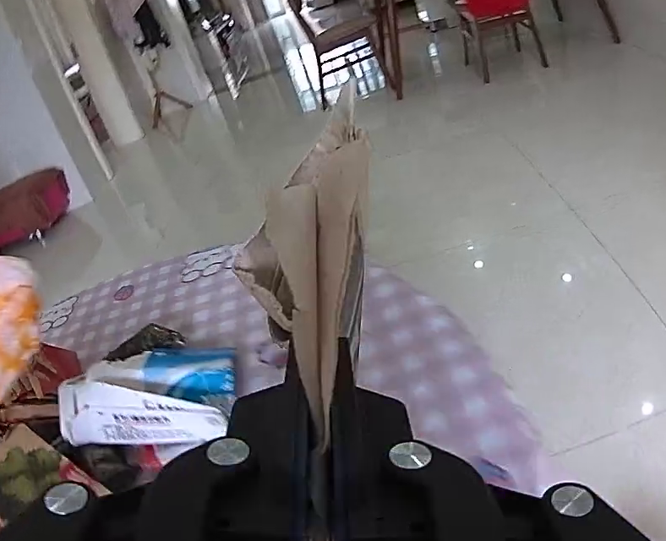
[request] Quick sanity check: the spot at <274, 95> more than 20 feet out from the camera? (Y/N)
[reply] N.
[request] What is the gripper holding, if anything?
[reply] A crumpled piece of brown paper or cardboard.
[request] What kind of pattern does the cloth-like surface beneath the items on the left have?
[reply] The surface has a purple and white checked pattern.
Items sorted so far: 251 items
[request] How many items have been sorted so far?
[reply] So far, 251 items have been sorted.
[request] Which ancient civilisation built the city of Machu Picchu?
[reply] Machu Picchu was built by the Inca civilisation in the fifteenth century.
[request] Less than 7 feet between the lens and the glossy white tiled floor at <612, 225>? (Y/N)
[reply] Y.
[request] Which one is farther, camera-wise: the spot at <321, 242> or the spot at <19, 474>? Use a full sentence.
[reply] Depth comparison of the spot at <321, 242> and the spot at <19, 474>: the farther is the spot at <19, 474>.
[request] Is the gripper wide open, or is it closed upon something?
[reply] The gripper is closed upon something.
